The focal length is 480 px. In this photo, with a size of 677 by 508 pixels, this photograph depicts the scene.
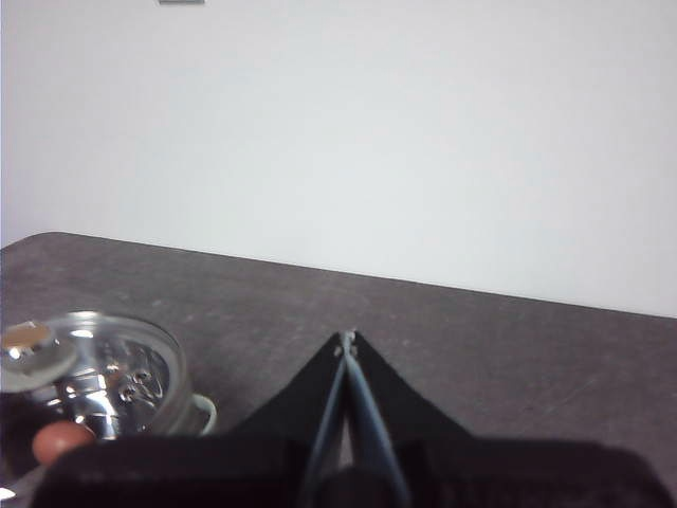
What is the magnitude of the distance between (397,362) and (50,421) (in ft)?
1.371

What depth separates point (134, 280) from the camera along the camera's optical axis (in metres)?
0.861

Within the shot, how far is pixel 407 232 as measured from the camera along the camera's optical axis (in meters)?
0.851

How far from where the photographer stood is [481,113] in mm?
733

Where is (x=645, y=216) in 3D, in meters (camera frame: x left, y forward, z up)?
(-0.460, 0.739, 0.056)

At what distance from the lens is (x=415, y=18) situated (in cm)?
70.1

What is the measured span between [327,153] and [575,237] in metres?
0.434

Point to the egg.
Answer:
(62, 442)

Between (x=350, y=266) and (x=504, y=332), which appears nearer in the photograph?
(x=504, y=332)

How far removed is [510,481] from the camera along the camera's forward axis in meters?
0.052

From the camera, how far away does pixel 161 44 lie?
2.677 feet

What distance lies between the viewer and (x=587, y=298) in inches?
32.24

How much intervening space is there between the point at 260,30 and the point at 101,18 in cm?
29.4

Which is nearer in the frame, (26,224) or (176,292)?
(176,292)

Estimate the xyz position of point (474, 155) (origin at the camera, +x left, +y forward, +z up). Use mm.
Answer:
(-204, 763, 156)

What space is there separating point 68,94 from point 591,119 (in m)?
0.907

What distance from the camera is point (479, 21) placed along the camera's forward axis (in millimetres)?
680

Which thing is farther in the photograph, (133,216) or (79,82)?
(133,216)
